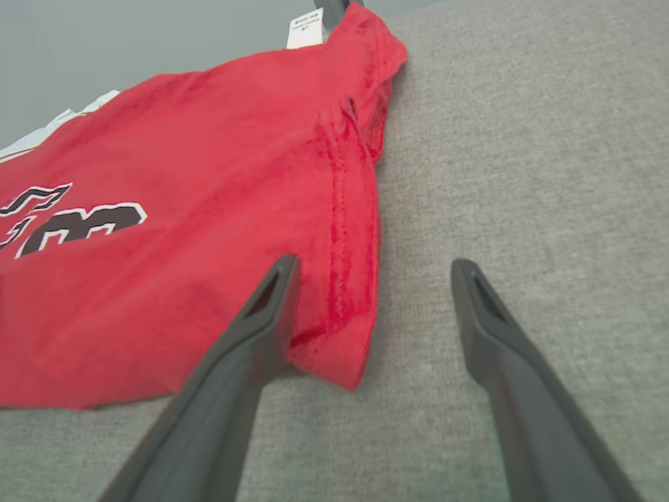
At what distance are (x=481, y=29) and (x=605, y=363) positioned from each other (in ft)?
0.617

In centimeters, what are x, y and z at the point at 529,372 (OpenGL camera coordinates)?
(3.6, -2.3, -6.7)

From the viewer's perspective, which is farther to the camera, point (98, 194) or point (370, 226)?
point (98, 194)

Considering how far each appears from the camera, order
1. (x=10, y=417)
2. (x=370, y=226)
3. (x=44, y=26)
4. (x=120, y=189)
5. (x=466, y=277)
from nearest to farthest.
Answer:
(x=466, y=277) → (x=370, y=226) → (x=10, y=417) → (x=120, y=189) → (x=44, y=26)

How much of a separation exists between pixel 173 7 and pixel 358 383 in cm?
61.9

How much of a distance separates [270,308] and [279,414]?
0.149 feet

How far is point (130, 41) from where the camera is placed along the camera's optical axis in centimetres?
59.3

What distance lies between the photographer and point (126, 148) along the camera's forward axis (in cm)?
25.1

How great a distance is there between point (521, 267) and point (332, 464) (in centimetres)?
7.8

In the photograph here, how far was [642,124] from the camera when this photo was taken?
12.3cm

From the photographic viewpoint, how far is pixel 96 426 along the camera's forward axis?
0.459ft

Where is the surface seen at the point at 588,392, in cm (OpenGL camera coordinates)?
(6.3, -3.5, -8.8)

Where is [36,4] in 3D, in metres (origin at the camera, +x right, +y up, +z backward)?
(-0.422, 0.350, -0.562)

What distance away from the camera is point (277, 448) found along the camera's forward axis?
11.0cm

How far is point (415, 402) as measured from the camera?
0.336 ft

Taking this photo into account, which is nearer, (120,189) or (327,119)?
(327,119)

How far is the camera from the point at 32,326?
6.34 inches

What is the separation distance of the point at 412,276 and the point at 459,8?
0.204 metres

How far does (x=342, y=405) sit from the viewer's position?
0.110 m

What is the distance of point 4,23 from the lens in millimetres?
592

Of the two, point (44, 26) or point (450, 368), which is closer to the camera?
point (450, 368)

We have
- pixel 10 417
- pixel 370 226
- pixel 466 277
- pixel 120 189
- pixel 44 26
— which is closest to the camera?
pixel 466 277

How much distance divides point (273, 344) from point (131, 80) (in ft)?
2.343
